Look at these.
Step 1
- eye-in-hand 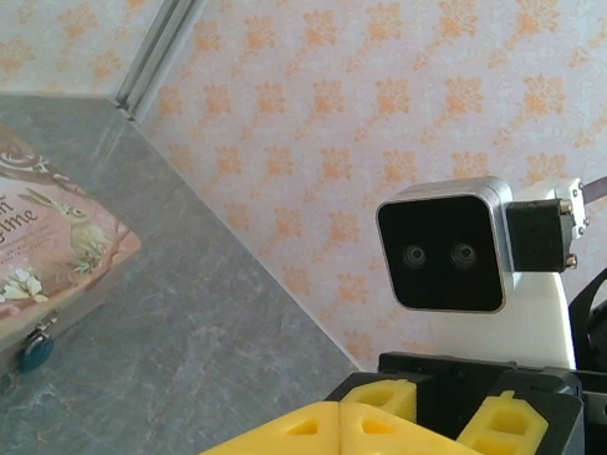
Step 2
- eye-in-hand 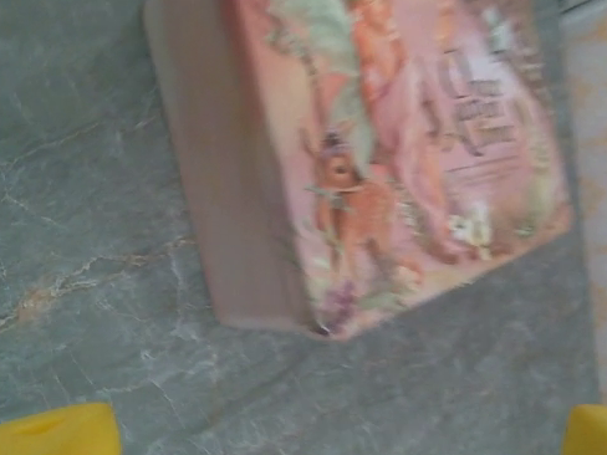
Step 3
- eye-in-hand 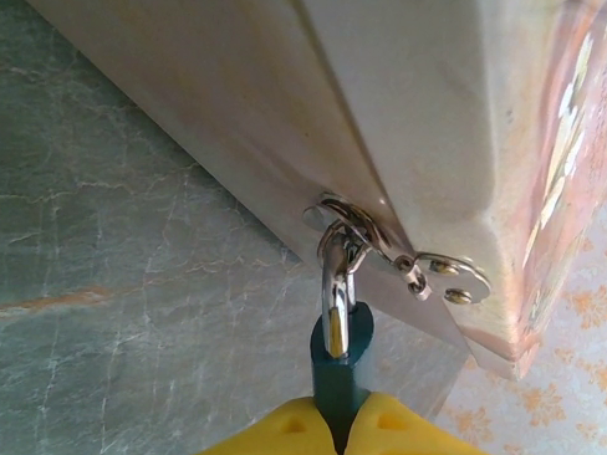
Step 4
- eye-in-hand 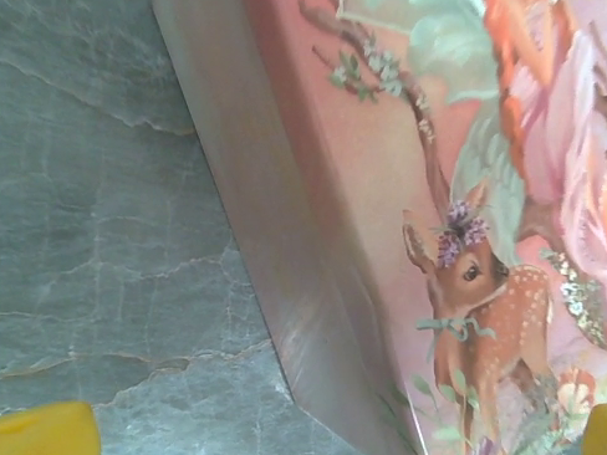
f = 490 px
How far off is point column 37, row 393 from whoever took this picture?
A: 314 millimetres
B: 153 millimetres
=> B
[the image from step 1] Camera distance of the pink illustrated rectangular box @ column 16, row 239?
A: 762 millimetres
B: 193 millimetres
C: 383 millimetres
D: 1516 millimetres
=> C
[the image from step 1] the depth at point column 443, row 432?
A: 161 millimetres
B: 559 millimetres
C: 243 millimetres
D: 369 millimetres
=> A
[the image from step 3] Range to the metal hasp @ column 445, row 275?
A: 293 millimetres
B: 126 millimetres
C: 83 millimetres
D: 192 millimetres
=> C
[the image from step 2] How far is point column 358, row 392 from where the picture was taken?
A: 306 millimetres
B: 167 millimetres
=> A
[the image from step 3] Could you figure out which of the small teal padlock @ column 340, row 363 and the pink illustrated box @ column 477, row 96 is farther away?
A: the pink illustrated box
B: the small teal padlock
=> B
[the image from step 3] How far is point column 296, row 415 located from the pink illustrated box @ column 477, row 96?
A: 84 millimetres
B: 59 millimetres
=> B
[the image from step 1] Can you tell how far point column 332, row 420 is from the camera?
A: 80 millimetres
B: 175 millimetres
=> A
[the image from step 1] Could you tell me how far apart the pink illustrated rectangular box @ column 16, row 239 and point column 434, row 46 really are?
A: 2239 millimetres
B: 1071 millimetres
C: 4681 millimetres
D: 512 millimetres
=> D
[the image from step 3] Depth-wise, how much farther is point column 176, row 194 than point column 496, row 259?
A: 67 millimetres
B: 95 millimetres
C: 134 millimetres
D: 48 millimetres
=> A
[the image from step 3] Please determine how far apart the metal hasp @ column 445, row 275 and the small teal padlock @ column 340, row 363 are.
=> 24 millimetres
